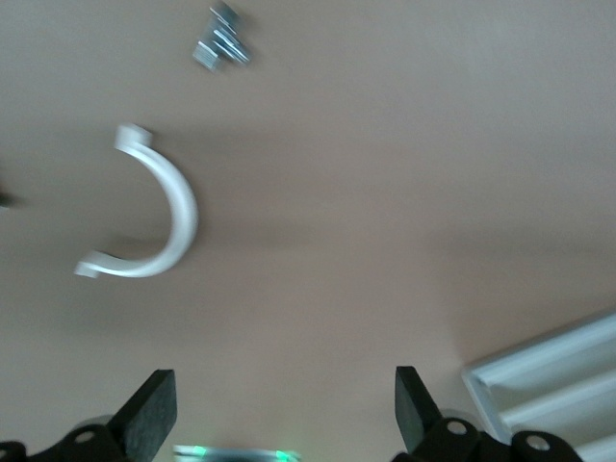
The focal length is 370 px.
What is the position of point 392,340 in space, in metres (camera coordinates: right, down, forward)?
(0.109, 0.141, 0.498)

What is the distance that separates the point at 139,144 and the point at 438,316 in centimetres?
40.9

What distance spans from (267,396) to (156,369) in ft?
0.536

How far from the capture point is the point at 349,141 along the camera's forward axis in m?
0.393

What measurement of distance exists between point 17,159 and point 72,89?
0.356ft

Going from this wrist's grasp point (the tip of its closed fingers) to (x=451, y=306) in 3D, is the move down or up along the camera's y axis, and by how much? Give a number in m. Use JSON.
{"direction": "down", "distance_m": 0.029}

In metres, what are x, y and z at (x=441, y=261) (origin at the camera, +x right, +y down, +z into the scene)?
(0.157, 0.031, 0.448)

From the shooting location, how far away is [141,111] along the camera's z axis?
38.5cm

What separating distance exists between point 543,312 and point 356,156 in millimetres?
317

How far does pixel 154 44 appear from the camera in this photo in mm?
359

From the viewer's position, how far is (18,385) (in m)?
0.548

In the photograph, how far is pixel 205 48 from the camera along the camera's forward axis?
0.350 m

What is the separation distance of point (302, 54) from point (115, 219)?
28.2cm

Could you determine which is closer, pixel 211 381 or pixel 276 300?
pixel 276 300

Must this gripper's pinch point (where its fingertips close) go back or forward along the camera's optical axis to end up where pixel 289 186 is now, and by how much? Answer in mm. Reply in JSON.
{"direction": "forward", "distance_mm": 250}

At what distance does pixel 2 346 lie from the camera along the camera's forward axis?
518 mm

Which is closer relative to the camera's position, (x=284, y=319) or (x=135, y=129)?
(x=135, y=129)

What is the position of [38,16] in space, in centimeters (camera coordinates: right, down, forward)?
(-25.8, -20.7, 35.1)

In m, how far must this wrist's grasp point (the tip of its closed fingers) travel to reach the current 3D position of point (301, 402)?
0.427

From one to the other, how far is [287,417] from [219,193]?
35.8cm

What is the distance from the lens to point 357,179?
0.409 metres

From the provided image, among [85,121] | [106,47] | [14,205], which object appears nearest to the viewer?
[106,47]

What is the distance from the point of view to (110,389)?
548 mm

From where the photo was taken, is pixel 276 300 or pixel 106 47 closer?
pixel 106 47

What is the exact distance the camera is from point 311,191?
0.416 m

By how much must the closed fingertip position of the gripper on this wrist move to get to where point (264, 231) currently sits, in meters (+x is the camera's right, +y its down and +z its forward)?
(-0.044, -0.067, 0.273)

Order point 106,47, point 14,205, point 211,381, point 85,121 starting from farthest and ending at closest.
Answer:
point 211,381 → point 14,205 → point 85,121 → point 106,47
